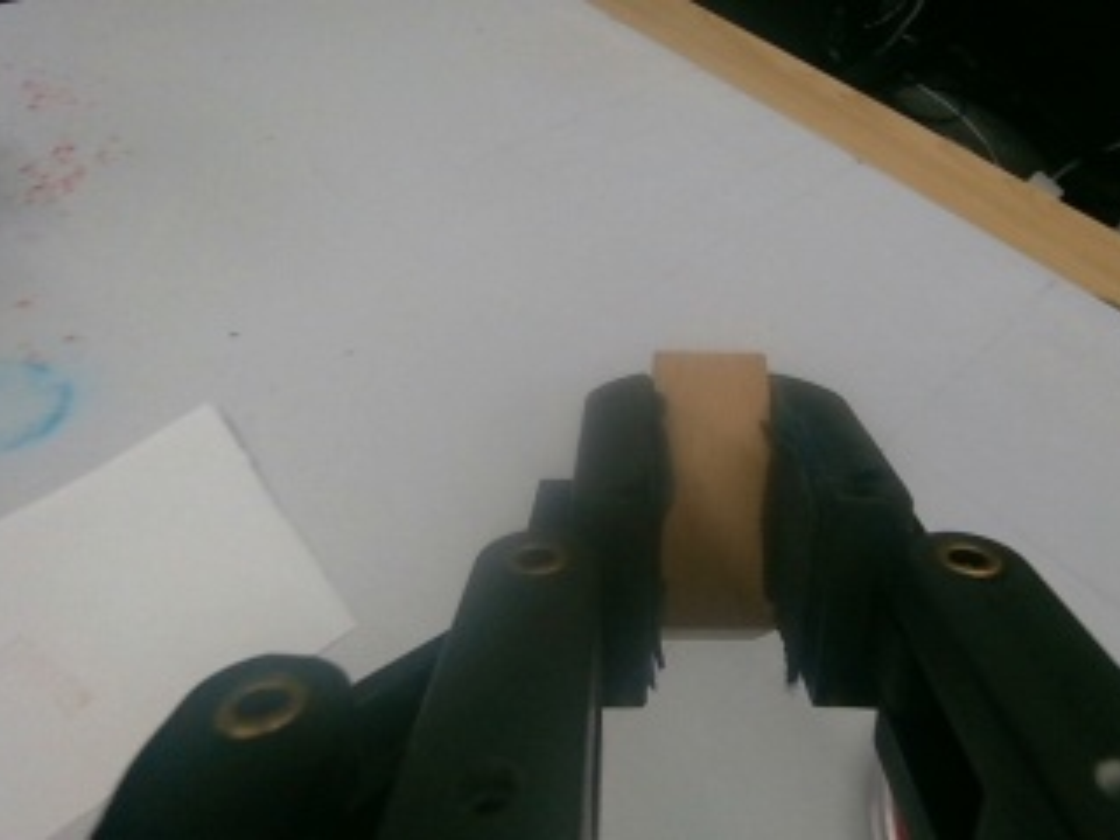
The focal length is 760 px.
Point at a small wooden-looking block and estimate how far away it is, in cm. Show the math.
Position in the image: (712, 477)
Edge pixels: (711, 351), (715, 634)
Apparent span = √((715 - 711)² + (634 - 351)²) = 283 px
True span ≈ 3.6 cm
Distance = focal length · true span / apparent span = 760 · 3.6 / 283 = 9.7 cm
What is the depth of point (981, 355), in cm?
32.6
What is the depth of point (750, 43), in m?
0.518
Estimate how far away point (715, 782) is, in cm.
20.9
